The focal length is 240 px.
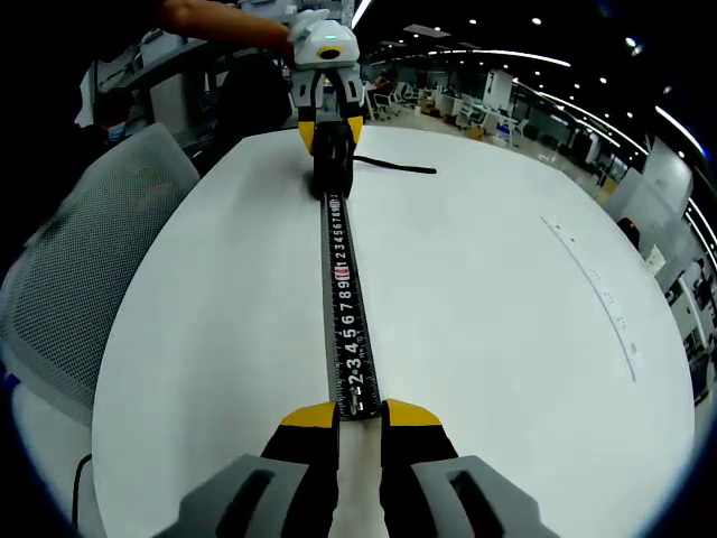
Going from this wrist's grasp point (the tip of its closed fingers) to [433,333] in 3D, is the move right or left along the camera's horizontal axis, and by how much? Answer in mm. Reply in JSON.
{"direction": "right", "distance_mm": 47}

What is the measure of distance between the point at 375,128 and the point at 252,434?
66.9 centimetres

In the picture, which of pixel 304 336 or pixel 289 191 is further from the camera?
pixel 289 191

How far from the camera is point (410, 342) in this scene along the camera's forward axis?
6.25 inches

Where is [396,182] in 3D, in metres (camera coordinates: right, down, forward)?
(0.047, -0.146, 0.310)

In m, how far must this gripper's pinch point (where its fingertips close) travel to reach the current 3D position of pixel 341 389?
0.02

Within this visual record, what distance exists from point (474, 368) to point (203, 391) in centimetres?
18.8

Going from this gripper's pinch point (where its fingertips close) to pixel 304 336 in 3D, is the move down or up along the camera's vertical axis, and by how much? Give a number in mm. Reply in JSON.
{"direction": "up", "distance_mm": 27}

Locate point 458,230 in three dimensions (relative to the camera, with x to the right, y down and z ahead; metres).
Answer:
(0.108, -0.062, 0.246)

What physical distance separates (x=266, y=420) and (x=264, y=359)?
0.137 ft

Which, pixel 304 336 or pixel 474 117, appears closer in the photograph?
pixel 304 336

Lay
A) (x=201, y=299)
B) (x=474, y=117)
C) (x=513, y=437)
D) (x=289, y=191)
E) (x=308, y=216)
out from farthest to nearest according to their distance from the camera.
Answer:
(x=474, y=117), (x=289, y=191), (x=308, y=216), (x=201, y=299), (x=513, y=437)

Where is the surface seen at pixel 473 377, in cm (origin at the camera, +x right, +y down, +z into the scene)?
(7.7, 6.3, 14.3)

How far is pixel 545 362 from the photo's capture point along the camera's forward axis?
0.488ft

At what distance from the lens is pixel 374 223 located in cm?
24.1

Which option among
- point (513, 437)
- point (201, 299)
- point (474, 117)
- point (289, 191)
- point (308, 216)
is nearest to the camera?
point (513, 437)

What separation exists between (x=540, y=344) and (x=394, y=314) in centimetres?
13.5

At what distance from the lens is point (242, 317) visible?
16.1 cm

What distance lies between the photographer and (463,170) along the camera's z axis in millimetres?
372

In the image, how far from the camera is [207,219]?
0.24 m

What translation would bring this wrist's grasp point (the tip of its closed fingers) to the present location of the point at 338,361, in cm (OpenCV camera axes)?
(-1.8, -1.7, 1.0)

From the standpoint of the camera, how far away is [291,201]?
263 mm

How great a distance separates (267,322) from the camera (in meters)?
0.16

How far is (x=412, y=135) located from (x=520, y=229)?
407 millimetres

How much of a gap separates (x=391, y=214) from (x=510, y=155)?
62.0 cm

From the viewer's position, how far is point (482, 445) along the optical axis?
4.43 inches

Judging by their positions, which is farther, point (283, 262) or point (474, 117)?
point (474, 117)
